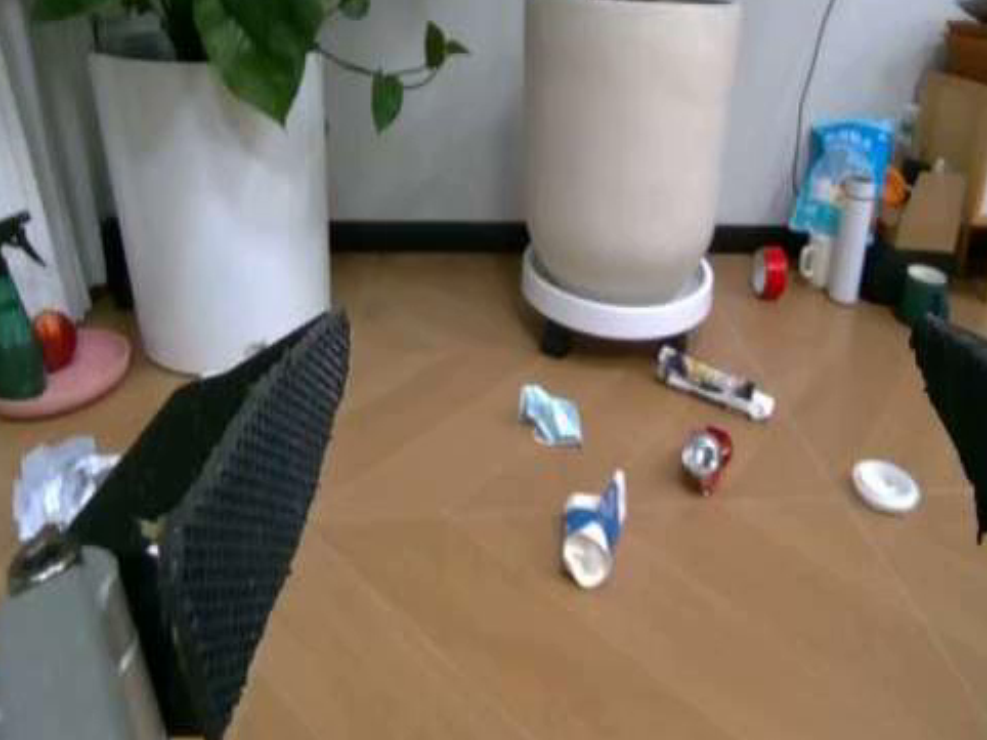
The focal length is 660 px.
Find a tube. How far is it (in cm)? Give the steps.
Position in the image: (713, 382)
Edge pixels: (659, 361), (773, 411)
Span in the image = √((773 − 659)² + (411 − 361)²) = 124 px
True span ≈ 21.1 cm
Distance from the camera = focal length × true span / span in the image = 660 × 21.1 / 124 = 112.3 cm
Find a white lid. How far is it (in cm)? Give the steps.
Position in the image: (887, 484)
Edge pixels: (852, 486), (918, 486)
Span in the image = 918 − 852 = 66 px
True span ≈ 10.0 cm
Distance from the camera = focal length × true span / span in the image = 660 × 10.0 / 66 = 100.0 cm
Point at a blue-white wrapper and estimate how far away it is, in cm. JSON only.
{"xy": [590, 533], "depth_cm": 82.4}
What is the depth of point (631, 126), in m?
1.106
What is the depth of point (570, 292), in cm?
125.2
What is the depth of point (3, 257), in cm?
100.9
